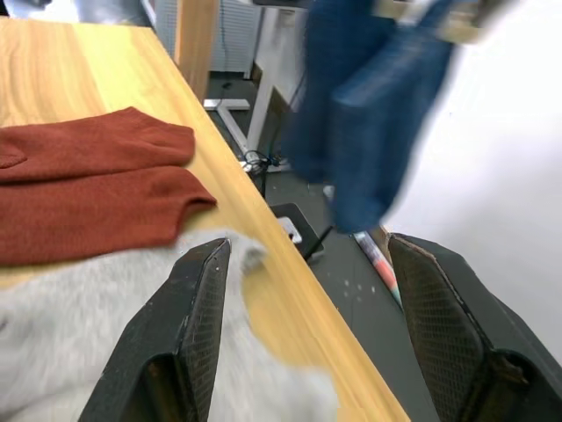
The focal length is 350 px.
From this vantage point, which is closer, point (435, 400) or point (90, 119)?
point (435, 400)

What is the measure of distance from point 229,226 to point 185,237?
4.2 centimetres

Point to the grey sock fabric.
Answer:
[106, 351]

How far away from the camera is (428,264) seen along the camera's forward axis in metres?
0.079

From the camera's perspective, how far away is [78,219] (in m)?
0.251

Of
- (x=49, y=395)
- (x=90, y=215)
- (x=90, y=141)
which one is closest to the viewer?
(x=49, y=395)

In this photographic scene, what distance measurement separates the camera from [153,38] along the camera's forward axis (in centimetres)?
52.0

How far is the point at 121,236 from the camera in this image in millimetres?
252

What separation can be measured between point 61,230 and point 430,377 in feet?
0.824

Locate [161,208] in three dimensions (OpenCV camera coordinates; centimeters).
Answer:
(-9.6, 0.0, 27.5)

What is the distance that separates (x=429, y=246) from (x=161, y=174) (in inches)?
10.34

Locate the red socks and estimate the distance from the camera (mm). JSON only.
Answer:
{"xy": [88, 185], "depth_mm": 275}

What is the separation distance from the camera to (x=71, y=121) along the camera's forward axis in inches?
12.85

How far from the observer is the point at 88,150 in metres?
0.297

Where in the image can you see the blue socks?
(369,105)

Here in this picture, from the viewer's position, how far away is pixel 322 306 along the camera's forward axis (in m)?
0.264

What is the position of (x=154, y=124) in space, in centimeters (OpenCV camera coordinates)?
(-13.1, -8.7, 35.4)

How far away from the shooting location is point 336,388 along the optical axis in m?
0.223

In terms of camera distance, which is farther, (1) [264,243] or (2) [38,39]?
(2) [38,39]

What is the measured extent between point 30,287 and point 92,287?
34 millimetres
